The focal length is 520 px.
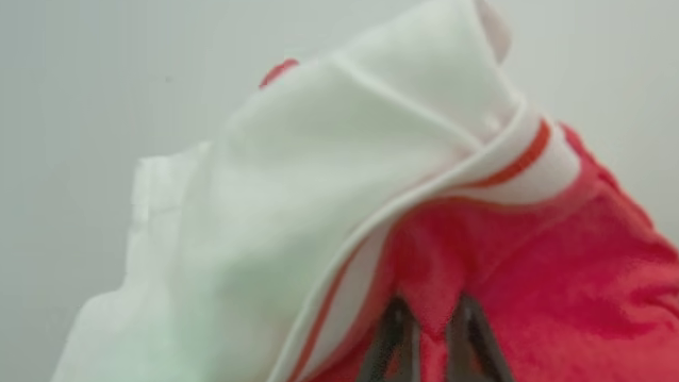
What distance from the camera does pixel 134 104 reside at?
22.59 inches

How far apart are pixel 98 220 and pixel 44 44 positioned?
0.573ft

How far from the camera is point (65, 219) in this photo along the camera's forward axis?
579 millimetres

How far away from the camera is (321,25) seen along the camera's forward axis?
2.009 ft

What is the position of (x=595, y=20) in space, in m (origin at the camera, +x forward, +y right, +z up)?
(0.728, 0.362, 0.244)

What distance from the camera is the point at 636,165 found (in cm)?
84.1

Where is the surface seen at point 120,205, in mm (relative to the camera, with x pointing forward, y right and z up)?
(592, -229, -18)

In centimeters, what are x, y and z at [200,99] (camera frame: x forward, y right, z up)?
(59.3, -14.3, 9.4)

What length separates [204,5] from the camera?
1.877 feet

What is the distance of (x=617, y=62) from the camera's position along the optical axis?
0.761m

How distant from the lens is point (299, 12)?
1.975 ft

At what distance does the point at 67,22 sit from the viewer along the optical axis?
1.769ft

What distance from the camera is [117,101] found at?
56.9 cm
